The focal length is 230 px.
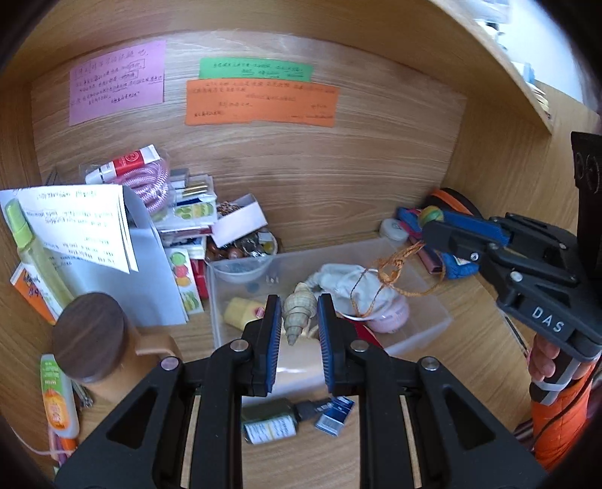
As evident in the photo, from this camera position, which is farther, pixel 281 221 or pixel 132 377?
pixel 281 221

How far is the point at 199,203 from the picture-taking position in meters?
0.24

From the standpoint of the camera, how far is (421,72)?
280 mm

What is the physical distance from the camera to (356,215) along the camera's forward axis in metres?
0.45

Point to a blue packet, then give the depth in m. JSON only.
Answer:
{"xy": [335, 414], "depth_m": 0.197}

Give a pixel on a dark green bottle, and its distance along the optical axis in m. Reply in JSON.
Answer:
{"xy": [271, 419], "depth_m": 0.162}

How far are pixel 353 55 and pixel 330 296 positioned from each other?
12.92 inches

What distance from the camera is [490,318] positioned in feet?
1.04

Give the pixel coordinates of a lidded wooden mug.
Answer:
(94, 350)

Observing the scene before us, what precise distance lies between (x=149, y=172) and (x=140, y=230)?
74 mm

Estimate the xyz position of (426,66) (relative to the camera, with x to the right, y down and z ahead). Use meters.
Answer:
(0.197, -0.280, 0.241)

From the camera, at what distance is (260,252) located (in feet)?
1.02

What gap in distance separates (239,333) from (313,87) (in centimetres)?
33.9

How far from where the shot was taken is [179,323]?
26.4 cm

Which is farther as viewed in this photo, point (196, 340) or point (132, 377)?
point (196, 340)

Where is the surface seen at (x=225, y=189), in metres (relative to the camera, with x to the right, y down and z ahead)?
(-0.111, -0.081, 0.320)

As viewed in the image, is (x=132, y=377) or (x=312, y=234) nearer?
(x=132, y=377)

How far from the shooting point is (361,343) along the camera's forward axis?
7.8 centimetres

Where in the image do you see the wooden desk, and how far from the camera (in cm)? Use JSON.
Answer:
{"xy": [470, 350], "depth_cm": 26.9}

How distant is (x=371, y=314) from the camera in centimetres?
26.0

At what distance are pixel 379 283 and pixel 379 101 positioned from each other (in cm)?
28.2

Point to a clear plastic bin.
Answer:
(425, 331)
